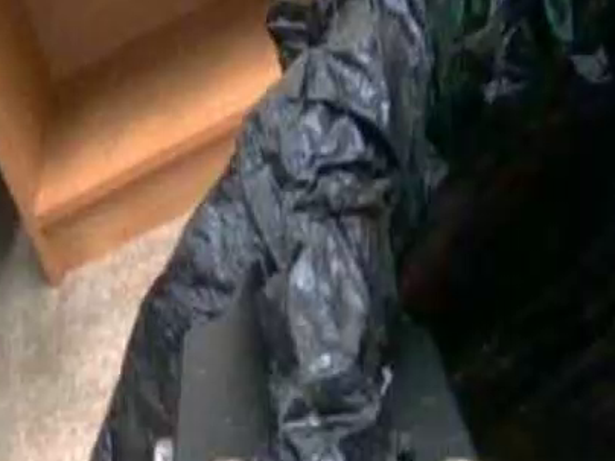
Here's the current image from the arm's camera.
Query: Which one's further back, point (63, 66) or point (516, 128)?
Result: point (63, 66)
Query: Find the crinkly black bag and give the pixel. If it isn't there, say "skip".
Result: (567, 72)
Query: Work out which of point (532, 448) and point (251, 19) is closer to the camera.
Result: point (532, 448)
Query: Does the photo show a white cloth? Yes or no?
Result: no
